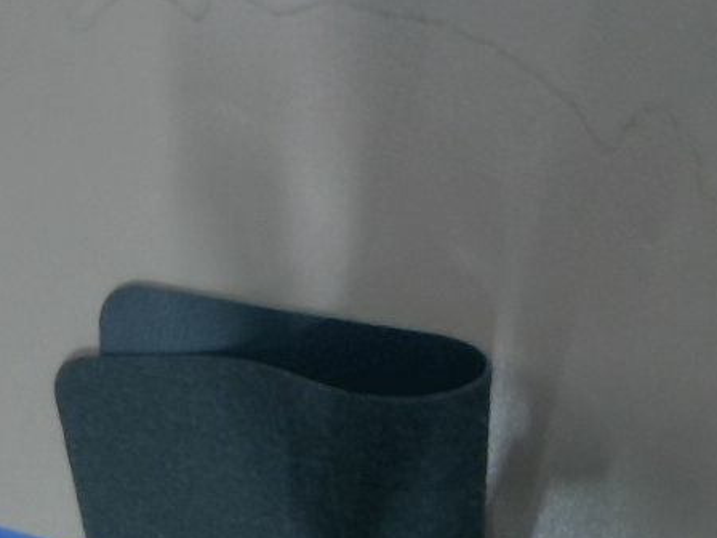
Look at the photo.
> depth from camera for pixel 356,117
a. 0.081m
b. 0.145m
b
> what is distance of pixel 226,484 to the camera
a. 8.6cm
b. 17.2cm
b
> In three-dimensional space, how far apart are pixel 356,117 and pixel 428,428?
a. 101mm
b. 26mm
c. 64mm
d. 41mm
c
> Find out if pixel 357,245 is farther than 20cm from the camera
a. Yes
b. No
b
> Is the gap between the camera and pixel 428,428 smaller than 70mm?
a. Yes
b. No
b
